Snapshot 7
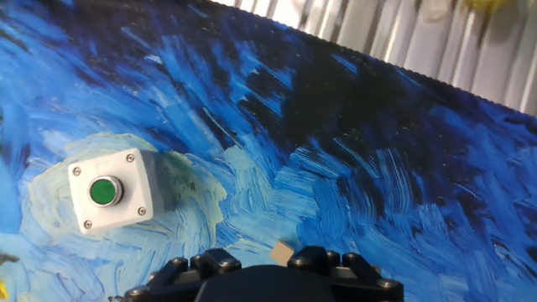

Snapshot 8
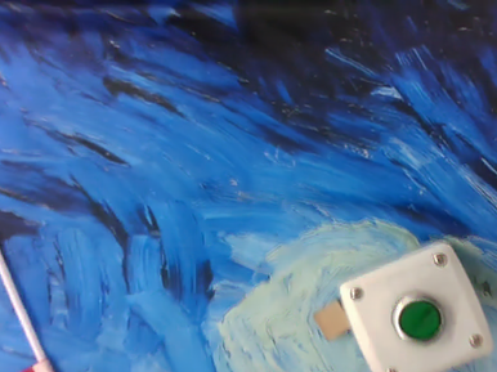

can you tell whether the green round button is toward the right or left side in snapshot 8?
Right
